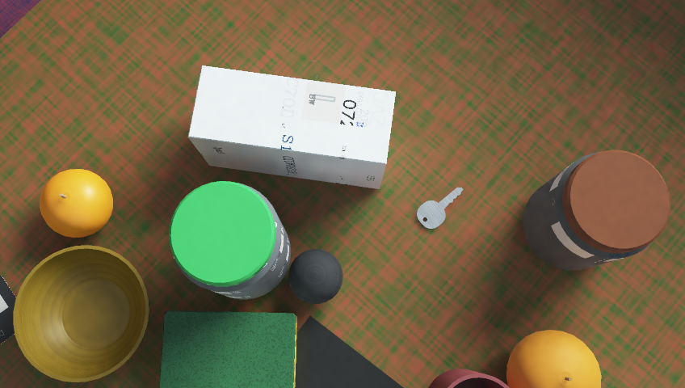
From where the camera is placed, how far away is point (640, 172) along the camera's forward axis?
0.535m

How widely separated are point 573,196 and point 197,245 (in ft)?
0.934

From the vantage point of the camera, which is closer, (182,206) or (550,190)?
(182,206)

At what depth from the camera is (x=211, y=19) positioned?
69.3 cm

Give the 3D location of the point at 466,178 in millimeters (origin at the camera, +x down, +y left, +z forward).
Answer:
(-15, -117, 662)

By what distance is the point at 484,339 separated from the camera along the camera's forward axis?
63.3 centimetres

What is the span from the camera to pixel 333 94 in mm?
575

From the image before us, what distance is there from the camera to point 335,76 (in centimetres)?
68.2

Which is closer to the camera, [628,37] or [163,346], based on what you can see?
[163,346]

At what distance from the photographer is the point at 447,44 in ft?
2.261

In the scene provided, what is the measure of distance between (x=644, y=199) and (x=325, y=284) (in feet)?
0.862

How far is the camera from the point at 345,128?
56.9 cm

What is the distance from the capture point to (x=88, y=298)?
24.98 inches

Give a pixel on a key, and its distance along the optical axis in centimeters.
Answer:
(435, 210), 65.3 centimeters

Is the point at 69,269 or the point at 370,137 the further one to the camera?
the point at 69,269

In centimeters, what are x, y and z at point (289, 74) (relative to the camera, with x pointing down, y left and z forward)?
(-11.6, 5.2, 68.2)

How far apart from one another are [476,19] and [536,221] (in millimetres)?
219

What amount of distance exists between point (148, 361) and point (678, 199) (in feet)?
1.684

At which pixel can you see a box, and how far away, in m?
(292,126), 0.569 m
